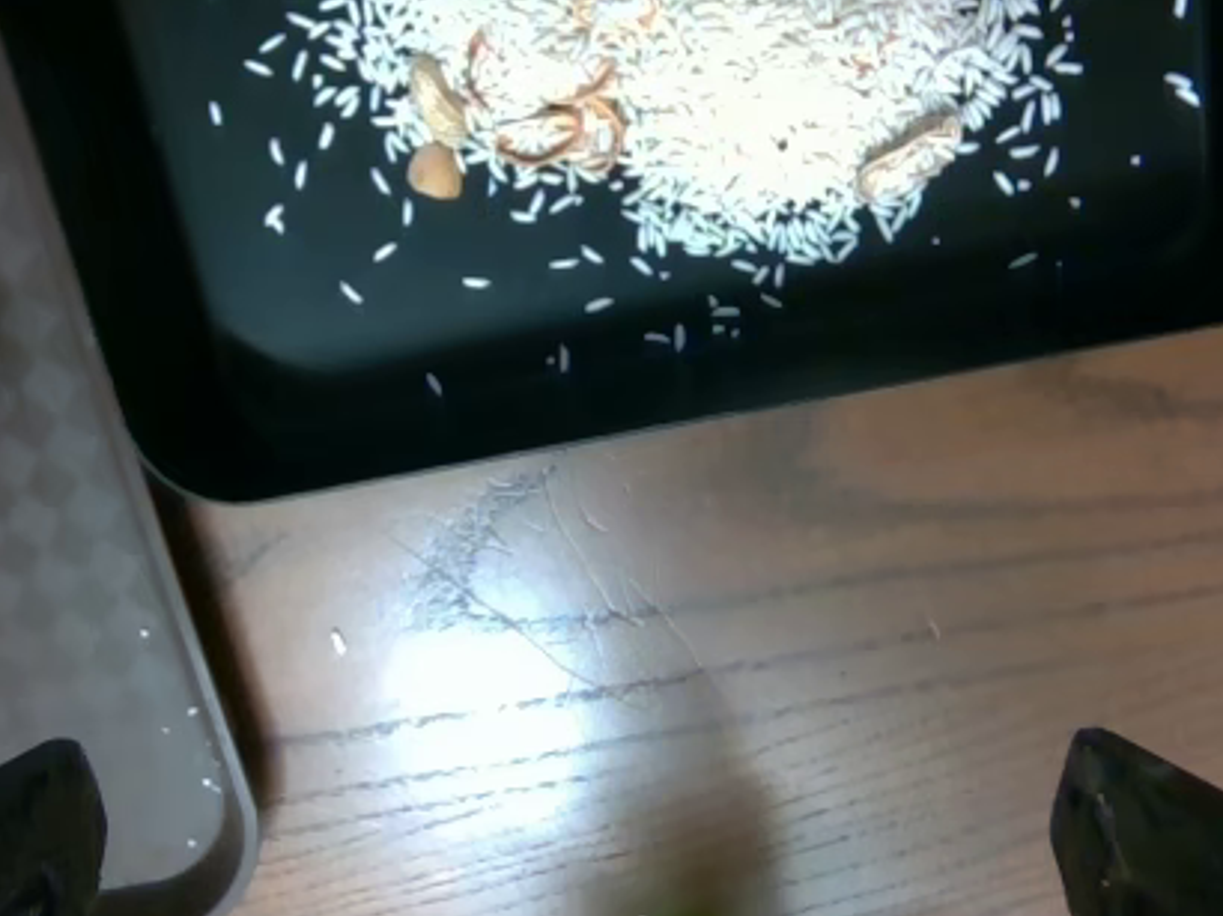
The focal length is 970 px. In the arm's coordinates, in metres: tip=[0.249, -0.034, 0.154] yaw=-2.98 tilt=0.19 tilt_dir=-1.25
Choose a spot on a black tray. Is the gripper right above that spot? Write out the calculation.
Black tray: pixel (278, 398)
Going straight down, the gripper lands at: (581, 448)
Offset right in the picture ≈ -0.080 m
Offset up in the picture ≈ 0.013 m
Picture right, in the arm's axes = (cos(yaw), sin(yaw)) = (cos(-2.98), sin(-2.98)) = (-0.987, -0.161)
Picture up, in the arm's axes = (-sin(yaw), cos(yaw)) = (0.161, -0.987)
Move = offset right × picture right + offset up × picture up = -0.080 × (-0.987, -0.161) + 0.013 × (0.161, -0.987) = (0.081, 0.000) m
Target = tip + move = (0.249, -0.034) + (0.081, 0.000) = (0.330, -0.034) m
Length of the move = √(0.081² + 0.000²) = 0.081 m
Lined up (within 0.02 m)? 0.081 ≥ 0.02, so no
